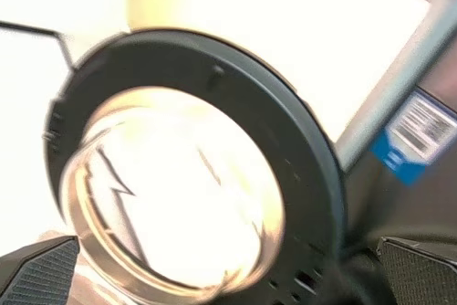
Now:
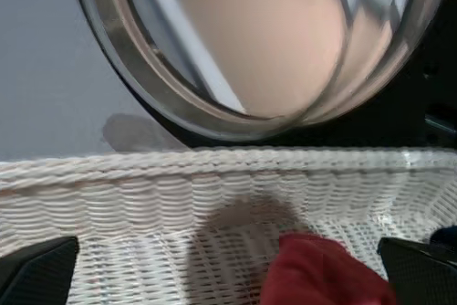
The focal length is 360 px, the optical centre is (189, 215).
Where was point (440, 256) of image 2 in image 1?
on the gripper
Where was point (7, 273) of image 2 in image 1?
on the gripper
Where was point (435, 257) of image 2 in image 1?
on the gripper
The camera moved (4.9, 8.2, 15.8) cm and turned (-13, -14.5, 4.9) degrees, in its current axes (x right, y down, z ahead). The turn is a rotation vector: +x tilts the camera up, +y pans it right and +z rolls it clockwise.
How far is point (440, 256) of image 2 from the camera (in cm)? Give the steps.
Same point in image 1: it moves with the camera, so can't triangulate
Estimated depth ≈ 8.7 cm
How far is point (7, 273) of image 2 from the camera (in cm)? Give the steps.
Same point in image 1: it moves with the camera, so can't triangulate
Estimated depth ≈ 7.8 cm
